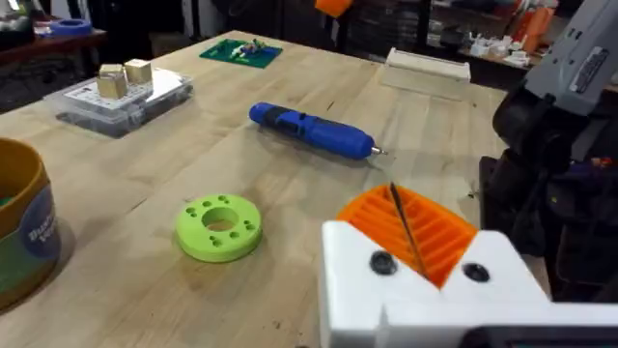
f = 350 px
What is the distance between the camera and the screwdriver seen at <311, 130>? Roughly 0.529 m from the viewpoint.
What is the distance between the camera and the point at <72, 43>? Roughly 1.252 m from the viewpoint.
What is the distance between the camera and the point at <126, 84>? Roughly 0.557 m from the viewpoint.
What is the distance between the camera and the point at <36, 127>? Roughly 0.519 m from the viewpoint.
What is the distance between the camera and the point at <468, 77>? Roughly 0.801 m from the viewpoint.
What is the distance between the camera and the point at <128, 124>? Roughly 0.529 m from the viewpoint.
